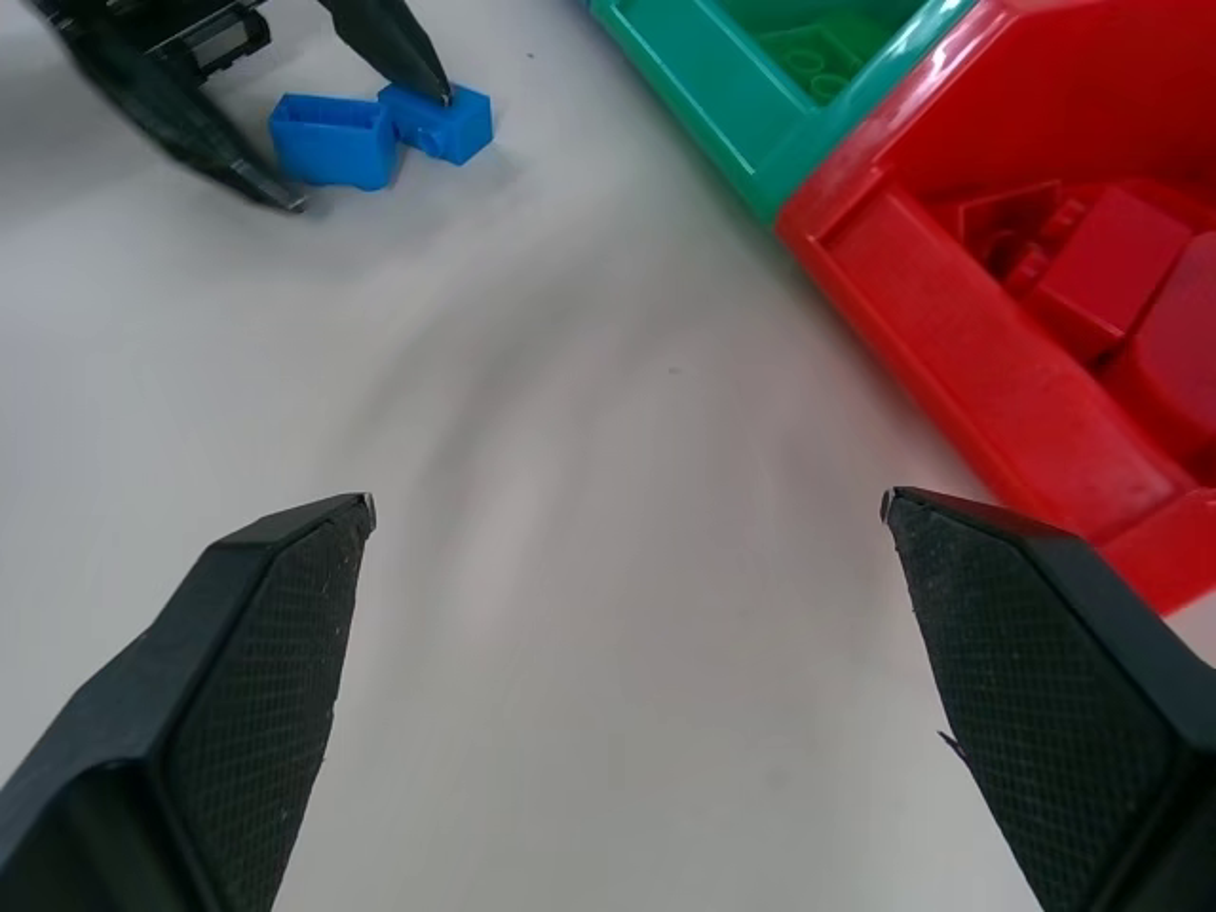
How wide is the blue block at x=331, y=141 where the fingers would close on it? -> That'd be about 2.4 centimetres.
Give me the direct distance from the red block at x=1091, y=295 to the glossy green plastic bin at x=770, y=80. -> The distance is about 9.7 centimetres.
need width of the red block at x=1091, y=295 -> I'd say 2.1 centimetres.
How long do you think the red block at x=1091, y=295 is? -> It measures roughly 3.7 centimetres.
